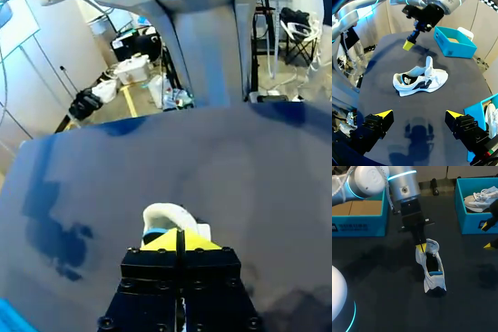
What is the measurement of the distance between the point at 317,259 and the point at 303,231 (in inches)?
2.26

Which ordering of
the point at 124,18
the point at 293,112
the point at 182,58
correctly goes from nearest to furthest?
the point at 293,112 < the point at 182,58 < the point at 124,18

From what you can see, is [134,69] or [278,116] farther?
[134,69]

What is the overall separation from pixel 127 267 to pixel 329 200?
353mm

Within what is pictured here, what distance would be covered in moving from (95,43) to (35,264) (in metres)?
2.887

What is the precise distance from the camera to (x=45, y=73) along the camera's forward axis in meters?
1.734

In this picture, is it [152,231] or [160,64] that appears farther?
[160,64]

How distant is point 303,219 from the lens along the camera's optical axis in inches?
9.99

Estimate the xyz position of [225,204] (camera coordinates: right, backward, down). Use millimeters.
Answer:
(103, -321, 69)

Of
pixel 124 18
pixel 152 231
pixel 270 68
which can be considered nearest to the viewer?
pixel 152 231

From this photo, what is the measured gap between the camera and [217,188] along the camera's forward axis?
1.125ft

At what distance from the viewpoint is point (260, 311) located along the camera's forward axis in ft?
0.658

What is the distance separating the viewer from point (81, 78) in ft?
7.353

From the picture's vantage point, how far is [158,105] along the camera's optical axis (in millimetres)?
1783

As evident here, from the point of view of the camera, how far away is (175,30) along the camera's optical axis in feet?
1.927

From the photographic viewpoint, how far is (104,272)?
0.316 meters

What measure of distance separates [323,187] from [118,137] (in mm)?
502

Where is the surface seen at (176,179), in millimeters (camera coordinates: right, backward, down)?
(21, -383, 26)

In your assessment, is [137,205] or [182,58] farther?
[182,58]

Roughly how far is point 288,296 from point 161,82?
165.8cm

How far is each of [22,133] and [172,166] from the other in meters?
2.036

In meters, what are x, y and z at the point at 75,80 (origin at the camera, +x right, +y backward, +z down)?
(-1.218, -2.157, -1.105)

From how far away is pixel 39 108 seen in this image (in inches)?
69.70
